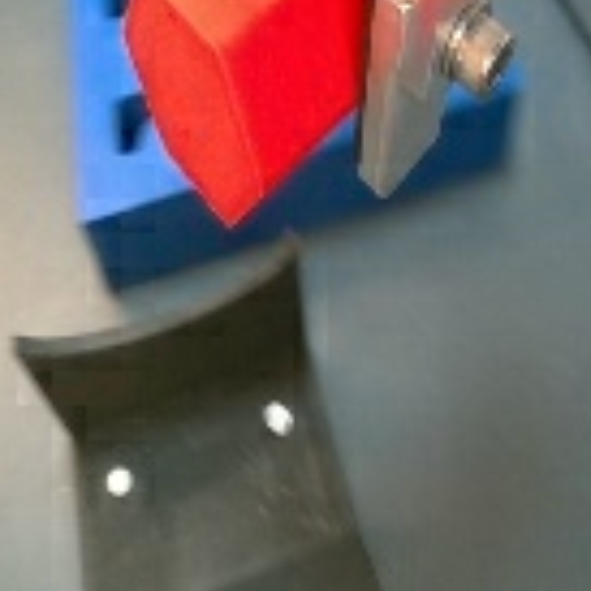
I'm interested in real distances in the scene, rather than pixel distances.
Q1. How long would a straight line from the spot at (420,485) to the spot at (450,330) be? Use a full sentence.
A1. A straight line from the spot at (420,485) to the spot at (450,330) would be 2.4 in long.

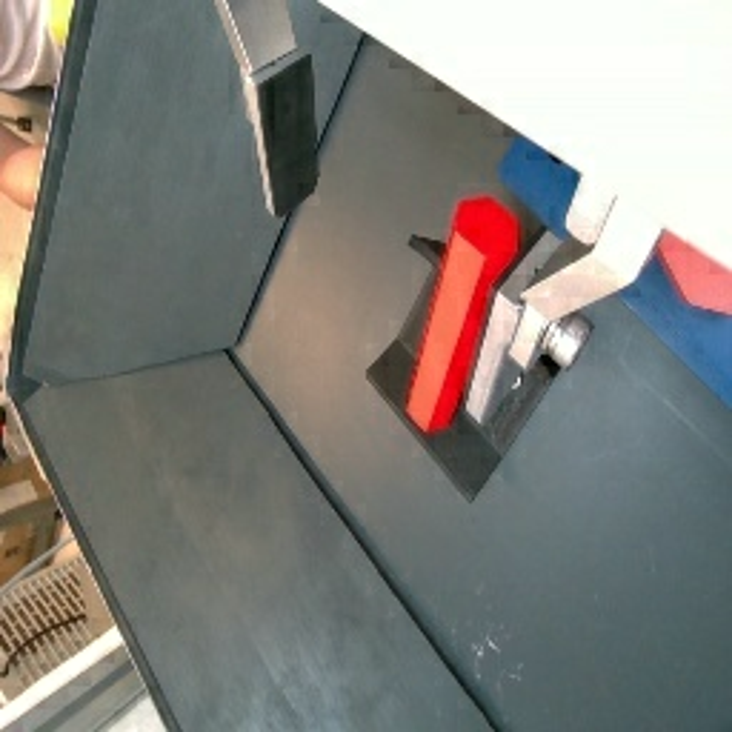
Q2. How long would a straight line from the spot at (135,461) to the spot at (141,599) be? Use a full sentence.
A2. A straight line from the spot at (135,461) to the spot at (141,599) would be 4.2 in long.

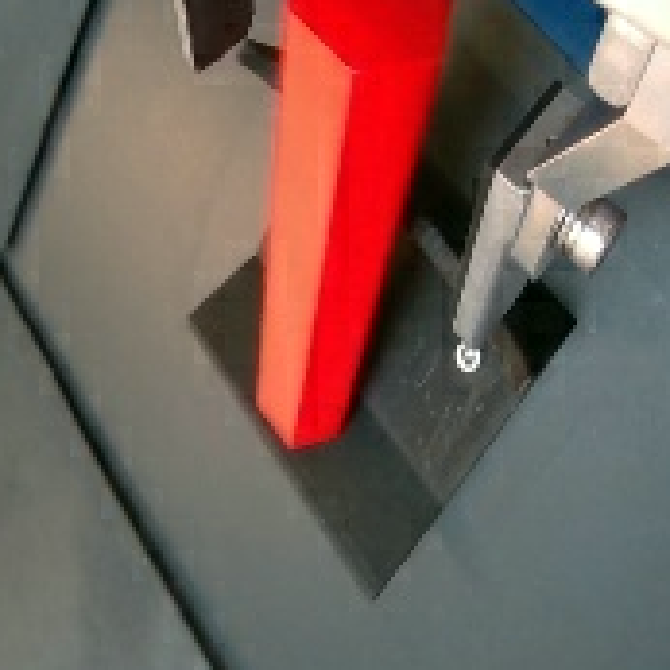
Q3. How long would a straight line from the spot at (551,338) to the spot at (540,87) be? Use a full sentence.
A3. A straight line from the spot at (551,338) to the spot at (540,87) would be 2.9 in long.

